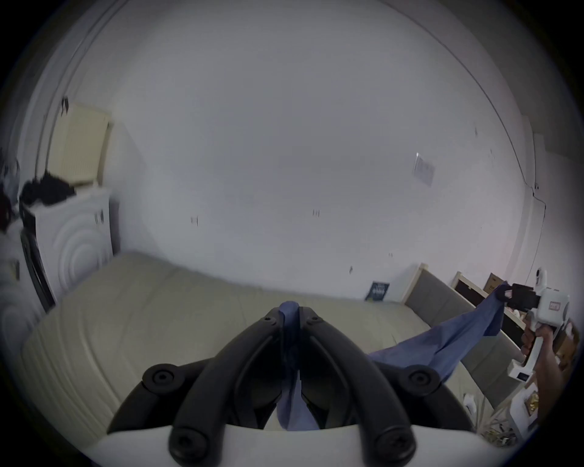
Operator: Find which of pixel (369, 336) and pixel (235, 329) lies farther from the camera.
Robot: pixel (369, 336)
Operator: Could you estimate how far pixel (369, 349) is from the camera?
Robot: 0.630 m
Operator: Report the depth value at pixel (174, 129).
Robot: 0.699 m
